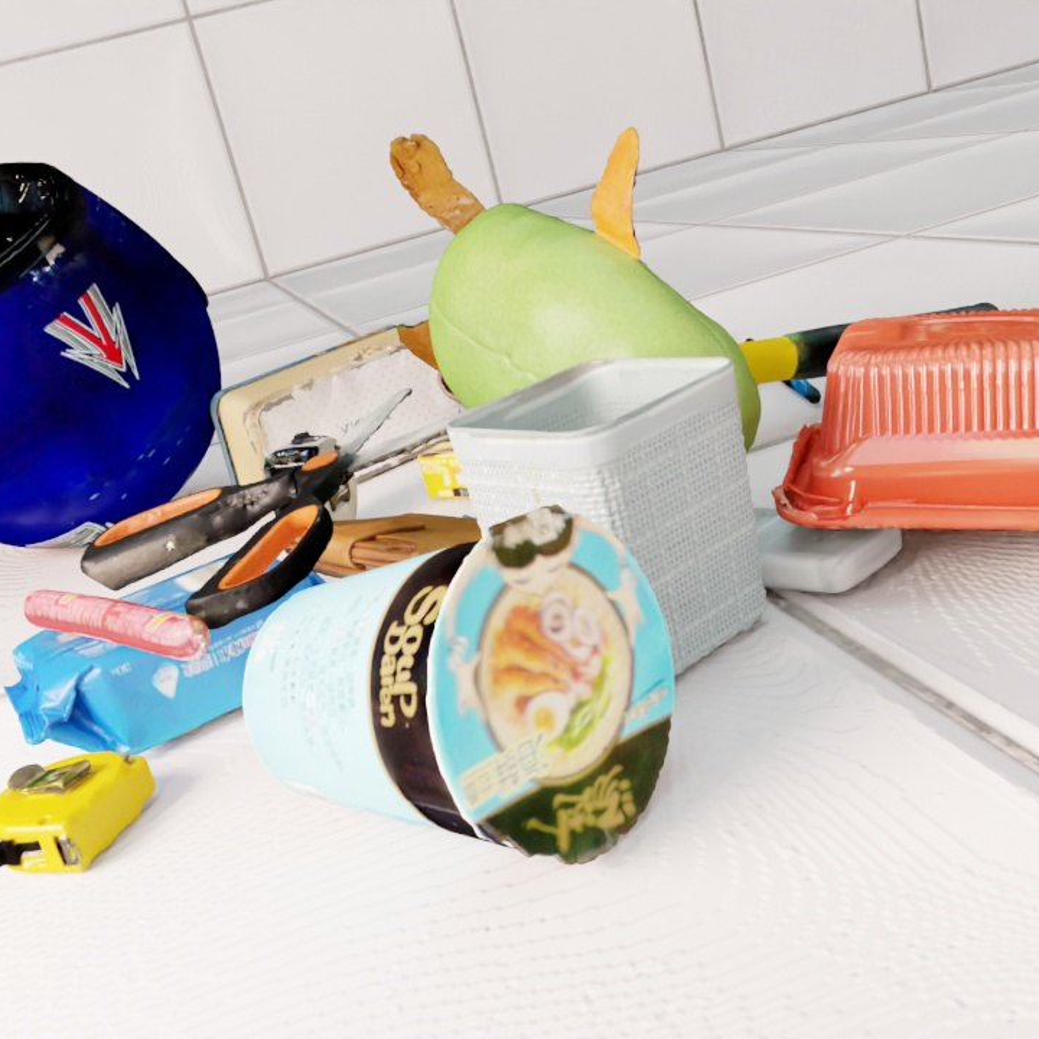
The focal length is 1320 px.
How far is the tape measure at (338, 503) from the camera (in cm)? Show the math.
Edges: (264, 455), (356, 513)
Actual size parallel to the image plane ≈ 6.6 cm
Apparent size = √((356 − 264)² + (513 − 455)²) = 109 px
Depth = focal length × actual size / apparent size = 1320 × 6.6 / 109 = 79.9 cm
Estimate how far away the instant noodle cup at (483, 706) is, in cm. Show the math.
Edges: (241, 687), (673, 687)
Actual size parallel to the image plane ≈ 14.6 cm
Apparent size = 673 − 241 = 432 px
Depth = focal length × actual size / apparent size = 1320 × 14.6 / 432 = 44.6 cm
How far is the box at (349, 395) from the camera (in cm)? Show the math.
Edges: (226, 455), (439, 373)
Actual size parallel to the image plane ≈ 16.1 cm
Apparent size = √((439 − 226)² + (455 − 373)²) = 228 px
Depth = focal length × actual size / apparent size = 1320 × 16.1 / 228 = 93.2 cm
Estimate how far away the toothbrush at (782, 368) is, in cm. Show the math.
Edges: (740, 347), (830, 347)
Actual size parallel to the image plane ≈ 6.2 cm
Apparent size = 830 − 740 = 90 px
Depth = focal length × actual size / apparent size = 1320 × 6.2 / 90 = 90.9 cm
